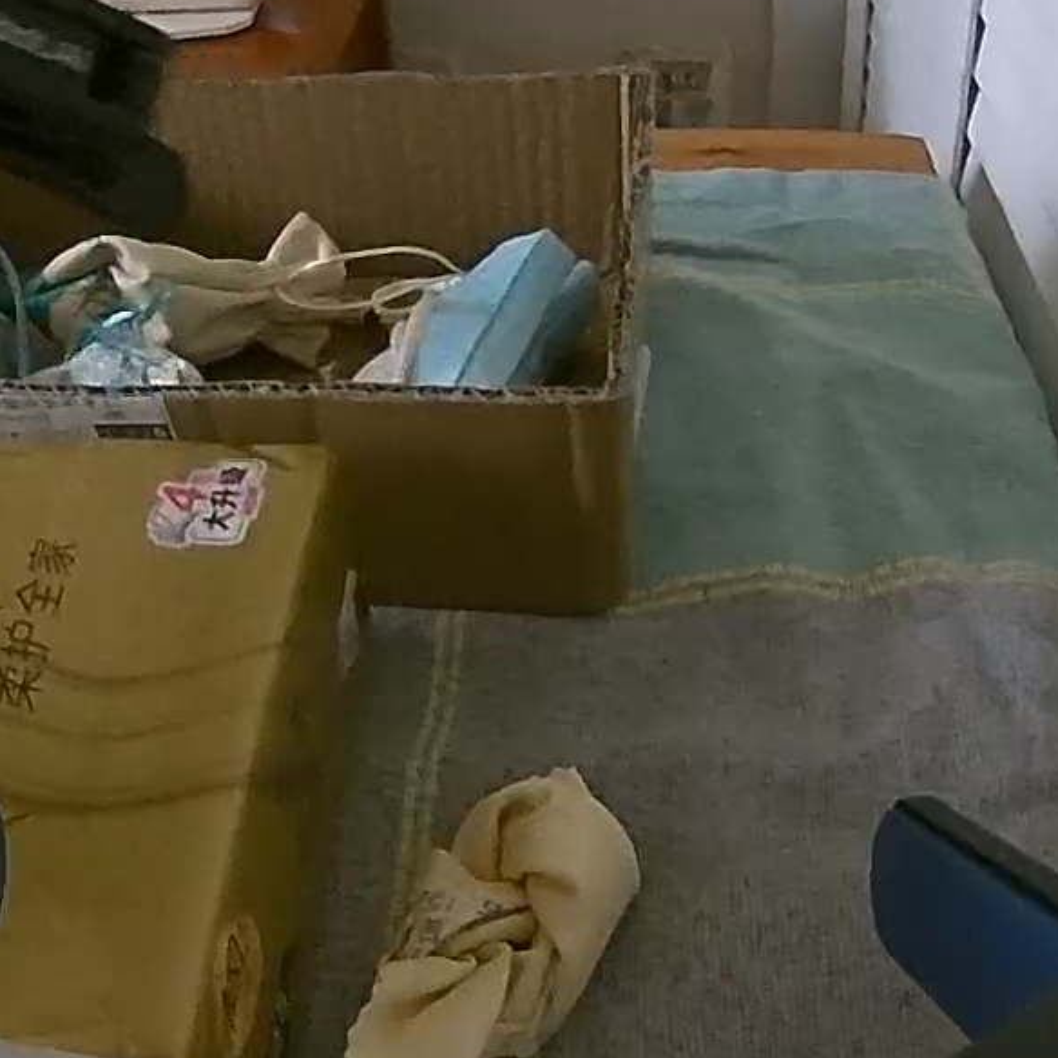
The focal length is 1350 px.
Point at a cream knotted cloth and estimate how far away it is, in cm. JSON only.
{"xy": [513, 910], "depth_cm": 22.1}
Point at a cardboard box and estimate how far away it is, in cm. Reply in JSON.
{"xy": [493, 500], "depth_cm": 27.4}
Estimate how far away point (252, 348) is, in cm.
37.6
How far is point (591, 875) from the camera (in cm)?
22.2
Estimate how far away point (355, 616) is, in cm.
30.0
